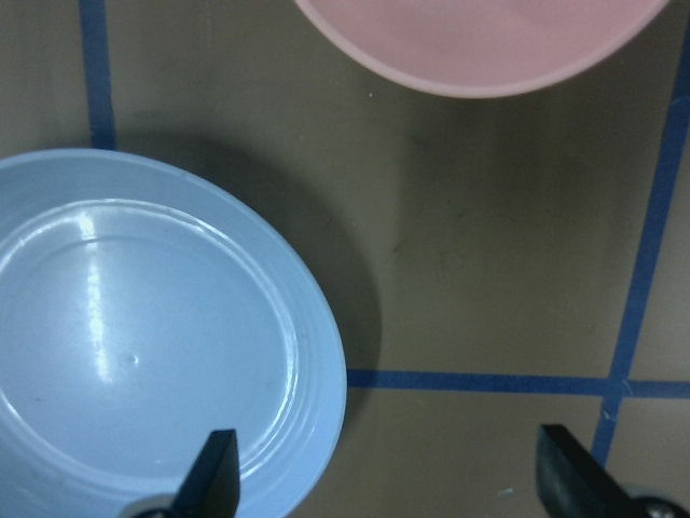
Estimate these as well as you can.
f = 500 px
Input: The plate located at (164,321) sideways from the fingers: how far? Use inches. Use signs: + is left.
Output: 3.7
Input: in gripper-cam coordinates, is the plate located at (164,321) an up move or a down move?
Output: up
Input: remaining TCP advance to the plate located at (164,321)? Use inches.
Output: 2.7
